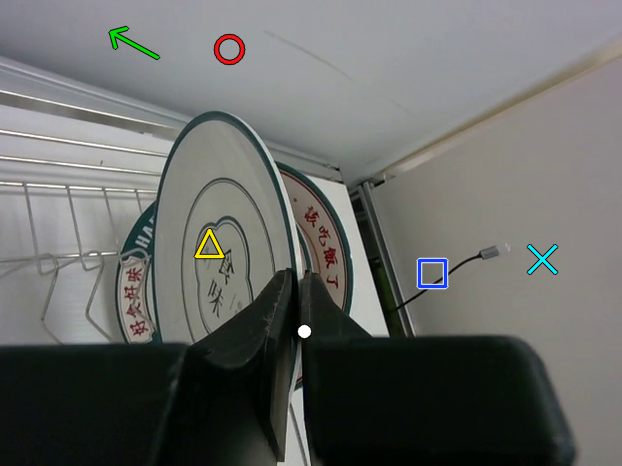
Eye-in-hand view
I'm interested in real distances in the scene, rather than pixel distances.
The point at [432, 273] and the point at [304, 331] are 80.5 cm apart.
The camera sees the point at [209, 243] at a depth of 19.5 cm.
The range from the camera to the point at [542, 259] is 71.6 cm.
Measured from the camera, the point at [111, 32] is 38.4 cm away.
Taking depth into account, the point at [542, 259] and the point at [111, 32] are 76.4 cm apart.
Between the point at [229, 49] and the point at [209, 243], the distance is 34.1 cm.
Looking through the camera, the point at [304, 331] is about 8.7 cm away.
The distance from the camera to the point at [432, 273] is 84.5 cm.
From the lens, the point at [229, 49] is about 44.9 cm away.
